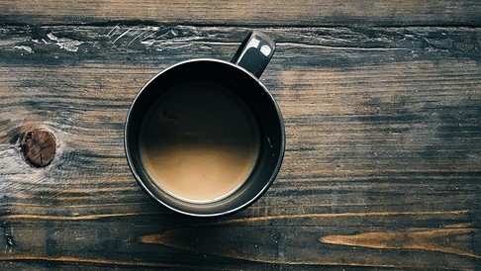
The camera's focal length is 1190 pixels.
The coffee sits 26.5 in from the camera.
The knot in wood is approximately 0.9 in in width.
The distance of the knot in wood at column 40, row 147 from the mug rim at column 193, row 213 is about 4.1 in.
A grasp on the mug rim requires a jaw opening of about 3.3 in.
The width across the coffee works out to 2.7 in.
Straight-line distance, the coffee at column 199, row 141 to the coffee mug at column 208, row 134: 0.3 in.
